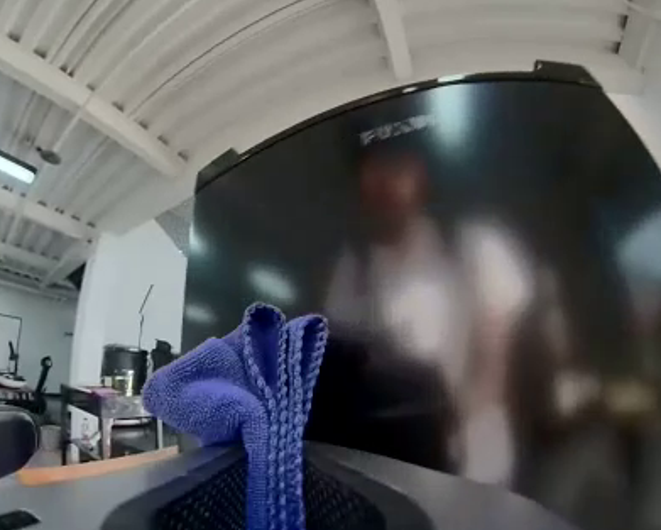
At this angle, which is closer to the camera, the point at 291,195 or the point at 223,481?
the point at 223,481

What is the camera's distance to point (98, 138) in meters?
1.595

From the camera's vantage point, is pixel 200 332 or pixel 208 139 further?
pixel 208 139

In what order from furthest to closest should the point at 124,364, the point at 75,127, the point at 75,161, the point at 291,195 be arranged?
the point at 124,364 > the point at 75,161 > the point at 75,127 > the point at 291,195

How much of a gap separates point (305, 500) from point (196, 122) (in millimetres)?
2395

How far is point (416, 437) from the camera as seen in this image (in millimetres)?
108

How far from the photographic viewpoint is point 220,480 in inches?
2.24

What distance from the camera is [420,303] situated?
0.133 m

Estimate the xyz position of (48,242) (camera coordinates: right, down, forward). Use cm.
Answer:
(-398.4, -55.0, 238.2)

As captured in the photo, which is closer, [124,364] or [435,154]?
[435,154]

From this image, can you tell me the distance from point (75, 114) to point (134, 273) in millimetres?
2204

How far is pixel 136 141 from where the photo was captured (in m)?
1.583

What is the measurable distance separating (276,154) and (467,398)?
0.216 m

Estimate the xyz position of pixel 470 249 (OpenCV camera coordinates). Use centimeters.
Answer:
(7.4, -1.0, 13.4)

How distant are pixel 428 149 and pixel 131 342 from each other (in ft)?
11.955

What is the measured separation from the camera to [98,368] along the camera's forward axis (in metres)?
2.051

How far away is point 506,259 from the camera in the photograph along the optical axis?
0.127 metres

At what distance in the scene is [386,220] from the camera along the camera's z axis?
0.155 m

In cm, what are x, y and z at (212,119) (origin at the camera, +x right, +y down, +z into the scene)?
(-88.2, -120.7, 183.4)

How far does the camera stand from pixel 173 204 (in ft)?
7.006

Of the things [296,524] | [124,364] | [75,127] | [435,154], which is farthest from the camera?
[124,364]

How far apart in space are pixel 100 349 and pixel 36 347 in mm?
2057

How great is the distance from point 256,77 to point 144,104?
34.00 inches
